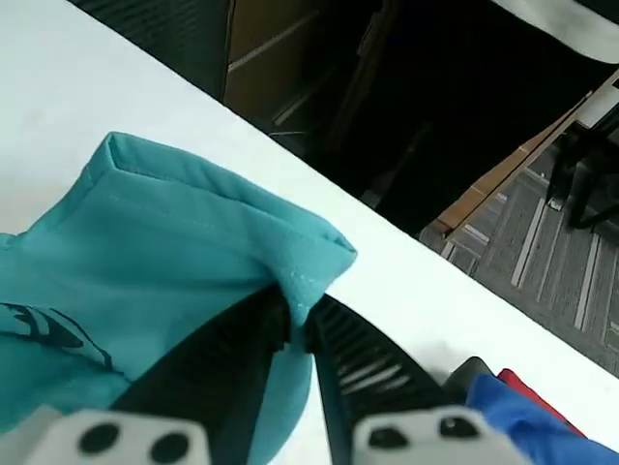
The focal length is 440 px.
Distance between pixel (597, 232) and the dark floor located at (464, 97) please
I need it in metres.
The 3D distance between pixel (597, 232) and the dark floor located at (464, 97) comes to 1.165 metres.
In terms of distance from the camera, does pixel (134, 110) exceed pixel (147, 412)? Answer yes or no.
yes
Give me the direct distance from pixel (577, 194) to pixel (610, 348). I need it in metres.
Pixel (577, 194) and pixel (610, 348) are 0.649 metres apart.
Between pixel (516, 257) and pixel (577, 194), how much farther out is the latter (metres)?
Seen from the camera, pixel (577, 194) lies further off than pixel (516, 257) by about 0.252 metres.
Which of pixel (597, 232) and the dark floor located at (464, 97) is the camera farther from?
Comparing pixel (597, 232) with the dark floor located at (464, 97), the object at greater depth is pixel (597, 232).
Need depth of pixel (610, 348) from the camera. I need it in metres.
From the lens, pixel (610, 348) is about 1.387 metres away.
